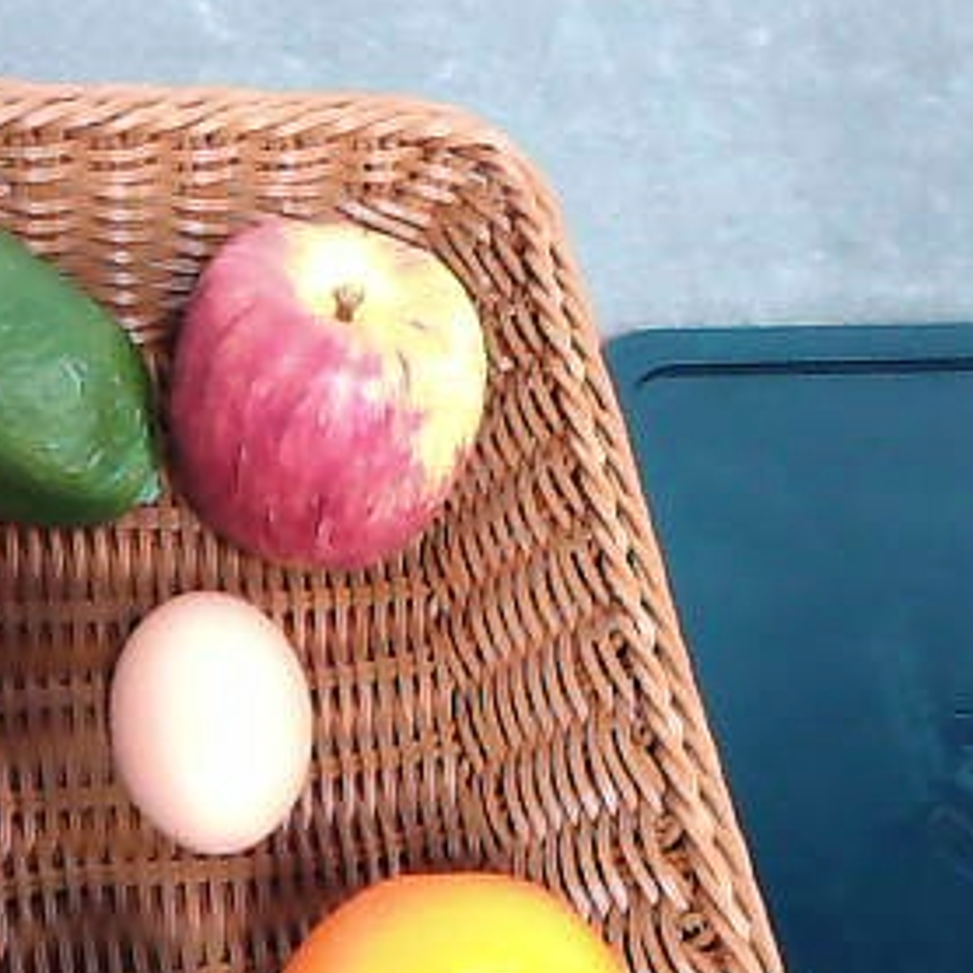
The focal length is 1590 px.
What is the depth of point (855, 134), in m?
0.506
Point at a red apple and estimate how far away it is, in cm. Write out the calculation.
Location: (327, 400)
Opposite edges: (300, 560), (352, 224)
Apparent size = √((352 − 300)² + (560 − 224)²) = 340 px
Real size ≈ 7.5 cm
Depth = focal length × real size / apparent size = 1590 × 7.5 / 340 = 35.1 cm
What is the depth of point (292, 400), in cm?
33.0
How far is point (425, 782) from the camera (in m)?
0.377
